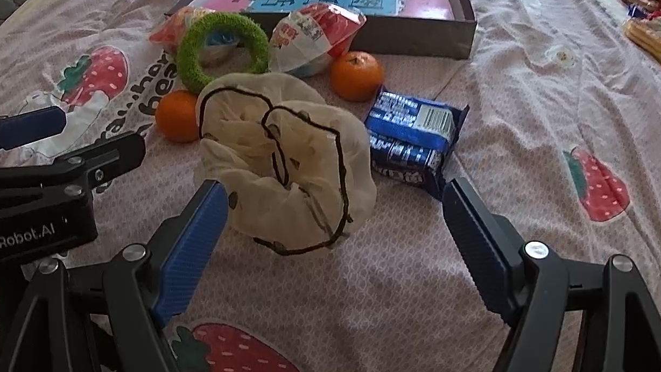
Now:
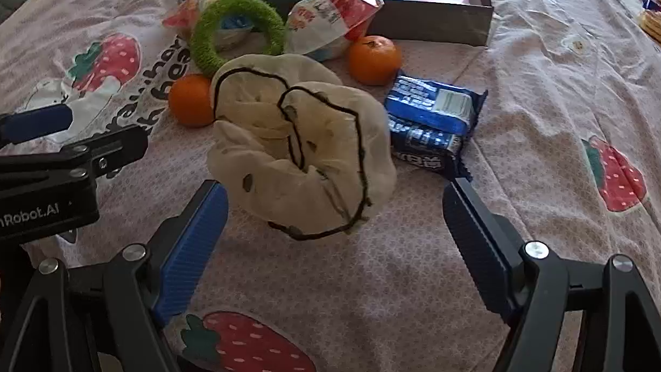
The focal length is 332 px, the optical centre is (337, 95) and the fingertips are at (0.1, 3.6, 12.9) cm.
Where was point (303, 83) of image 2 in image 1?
[285, 102]
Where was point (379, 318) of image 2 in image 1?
[363, 329]
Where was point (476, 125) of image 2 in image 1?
[457, 139]
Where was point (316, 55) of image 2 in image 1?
[300, 71]
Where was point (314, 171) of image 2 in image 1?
[297, 188]
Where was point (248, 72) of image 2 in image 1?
[233, 91]
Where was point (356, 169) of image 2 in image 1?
[337, 187]
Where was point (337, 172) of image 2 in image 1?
[319, 189]
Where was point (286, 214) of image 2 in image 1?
[270, 230]
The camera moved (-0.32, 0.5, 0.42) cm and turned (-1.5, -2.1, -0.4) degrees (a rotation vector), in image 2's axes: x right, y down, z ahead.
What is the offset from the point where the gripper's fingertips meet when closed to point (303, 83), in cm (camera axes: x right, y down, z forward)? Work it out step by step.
In image 1: (285, 102)
Lens distortion: small
Corrected for the turn = (285, 102) rotated by (1.5, 2.1, 0.4) degrees = (297, 93)
Disparity in y = 93 - 83 = 10 px
Pixels from centre = 93 - 95 = -2 px
Depth = (focal length * move down - pixels from centre * move ahead) / disparity = (332 * 0.5 - (-2) * 0.42) / 10 = (166 - (-0.84)) / 10 = 166.84 / 10 = 16.7 cm
Right of the camera = (x - centre x) * depth / focal length = (303 - 337) * 16.7 / 332 = -1.7 cm
Down from the camera = (y - centre y) * depth / focal length = (83 - 95) * 16.7 / 332 = -0.6 cm
From the fingertips = (right, down, depth) - fingertips = (-1.7, -0.6, 16.7) - (0.1, 3.6, 12.9) = (-1.8, -4.2, 3.8) cm
Between the fingers? no
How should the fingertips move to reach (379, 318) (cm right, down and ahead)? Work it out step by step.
In image 1: (363, 329)
Lens distortion: too large to triangulate
Depth: about 12.7 cm
Right of the camera: about 1.9 cm
Down from the camera: about 10.3 cm
From the fingertips = (right, down, depth) - fingertips = (1.9, 10.3, 12.7) - (0.1, 3.6, 12.9) = (1.8, 6.7, -0.2) cm
Between the fingers? no
